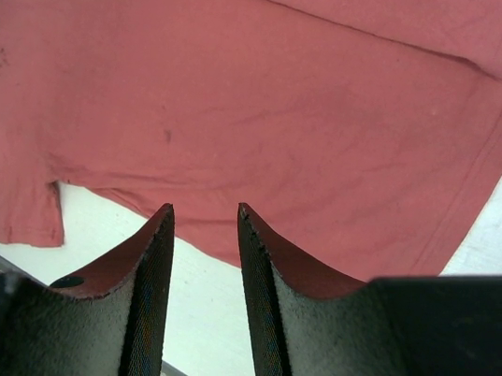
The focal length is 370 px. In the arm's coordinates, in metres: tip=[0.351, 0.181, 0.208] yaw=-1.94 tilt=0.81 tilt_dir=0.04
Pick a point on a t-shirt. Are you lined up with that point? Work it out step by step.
T-shirt: at (231, 67)
Spot straight below the gripper: (294, 147)
Gap right in the image ≈ -0.060 m
Gap up in the image ≈ 0.071 m
Image right, in the arm's axes = (cos(yaw), sin(yaw)) = (cos(-1.94), sin(-1.94)) = (-0.361, -0.933)
Image up, in the arm's axes = (-sin(yaw), cos(yaw)) = (0.933, -0.361)
Move = gap right * image right + gap up * image up = -0.060 * (-0.361, -0.933) + 0.071 * (0.933, -0.361) = (0.088, 0.030) m
New position = tip + move = (0.351, 0.181) + (0.088, 0.030) = (0.439, 0.211) m
Length of the move = sqrt(0.088^2 + 0.030^2) = 0.093 m
Lined up (within 0.02 m)? 0.093 >= 0.02, so no
